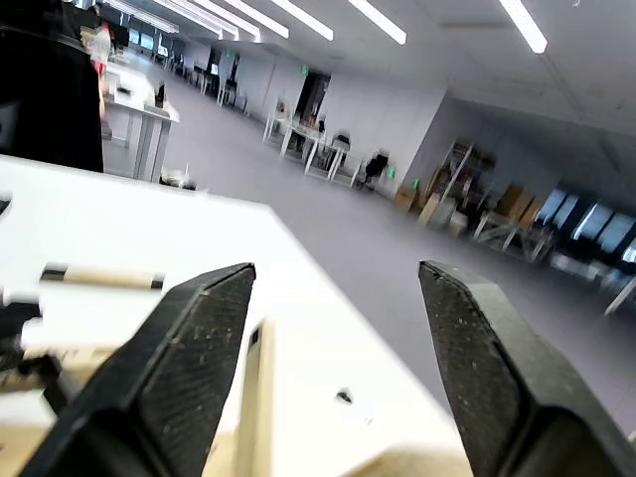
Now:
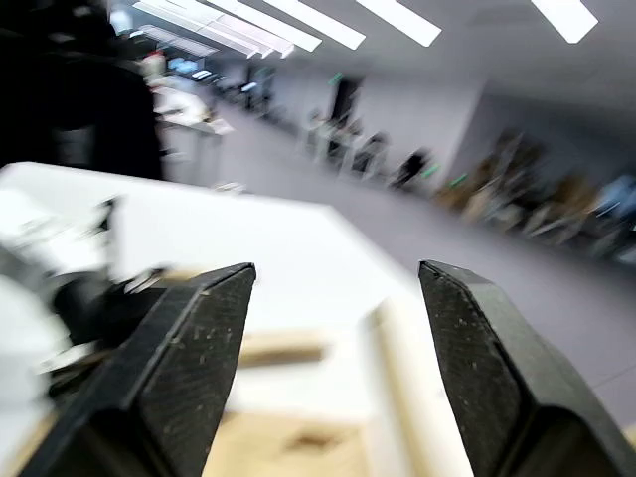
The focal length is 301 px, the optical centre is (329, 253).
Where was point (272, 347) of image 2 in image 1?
hidden
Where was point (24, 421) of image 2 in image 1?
out of view
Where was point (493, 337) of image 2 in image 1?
on the gripper
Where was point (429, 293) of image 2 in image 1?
on the gripper
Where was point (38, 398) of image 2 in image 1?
out of view
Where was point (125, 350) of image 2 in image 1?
on the gripper
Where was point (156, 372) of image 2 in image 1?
on the gripper
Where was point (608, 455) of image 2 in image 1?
on the gripper
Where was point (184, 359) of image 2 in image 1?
on the gripper
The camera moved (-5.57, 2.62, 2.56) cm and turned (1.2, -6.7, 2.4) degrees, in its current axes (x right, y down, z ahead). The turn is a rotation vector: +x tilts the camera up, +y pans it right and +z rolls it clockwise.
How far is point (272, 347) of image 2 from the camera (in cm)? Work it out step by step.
Same point in image 1: hidden, so can't triangulate
Depth ≈ 32.6 cm
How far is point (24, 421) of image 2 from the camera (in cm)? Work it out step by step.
Same point in image 1: out of view, so can't triangulate
Depth ≈ 22.7 cm
